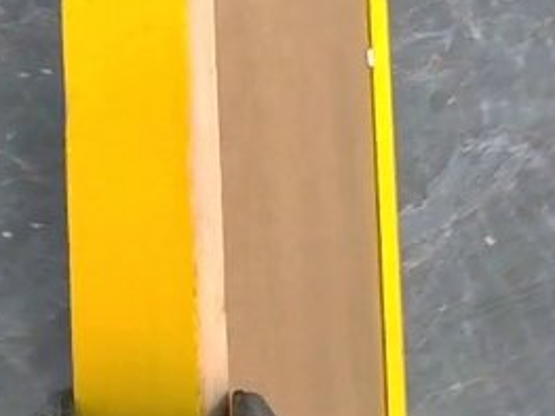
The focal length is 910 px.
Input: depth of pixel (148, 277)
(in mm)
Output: About 129 mm from the camera.
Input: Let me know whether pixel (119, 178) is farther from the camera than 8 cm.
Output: yes
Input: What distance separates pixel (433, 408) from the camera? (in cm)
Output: Roughly 46.4 cm.
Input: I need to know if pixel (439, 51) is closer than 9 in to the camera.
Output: no
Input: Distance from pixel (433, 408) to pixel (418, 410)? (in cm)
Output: 0.8 cm
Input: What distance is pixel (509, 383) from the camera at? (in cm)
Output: About 48.1 cm.
